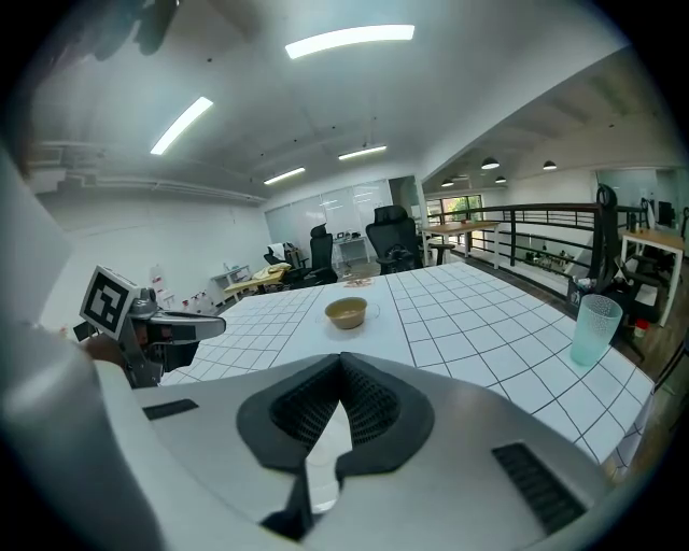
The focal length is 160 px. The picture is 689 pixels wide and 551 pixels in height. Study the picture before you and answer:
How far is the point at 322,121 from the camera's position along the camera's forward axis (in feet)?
10.194

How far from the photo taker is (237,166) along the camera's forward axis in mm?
3906

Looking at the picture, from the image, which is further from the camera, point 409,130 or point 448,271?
point 409,130

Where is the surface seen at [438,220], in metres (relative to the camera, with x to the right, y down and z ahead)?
(3.318, -1.777, 4.970)

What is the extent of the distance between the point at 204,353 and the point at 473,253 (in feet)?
13.298

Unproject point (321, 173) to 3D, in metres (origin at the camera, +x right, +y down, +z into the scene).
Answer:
(-0.664, -3.184, 4.801)

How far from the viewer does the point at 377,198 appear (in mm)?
4839

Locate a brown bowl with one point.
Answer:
[347,313]

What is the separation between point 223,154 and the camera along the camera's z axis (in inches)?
122.43

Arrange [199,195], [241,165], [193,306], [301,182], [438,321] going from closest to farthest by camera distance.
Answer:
[438,321] < [193,306] < [199,195] < [241,165] < [301,182]

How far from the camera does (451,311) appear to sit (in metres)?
0.364

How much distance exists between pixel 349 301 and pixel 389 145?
5.638m

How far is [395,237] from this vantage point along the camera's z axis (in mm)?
1498

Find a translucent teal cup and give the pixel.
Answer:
(594, 330)

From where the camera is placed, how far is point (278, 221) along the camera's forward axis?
5.474m

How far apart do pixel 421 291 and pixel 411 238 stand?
1139 millimetres

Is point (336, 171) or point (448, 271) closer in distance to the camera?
point (448, 271)

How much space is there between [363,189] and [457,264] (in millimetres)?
4879

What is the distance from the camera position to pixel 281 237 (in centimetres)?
560.3
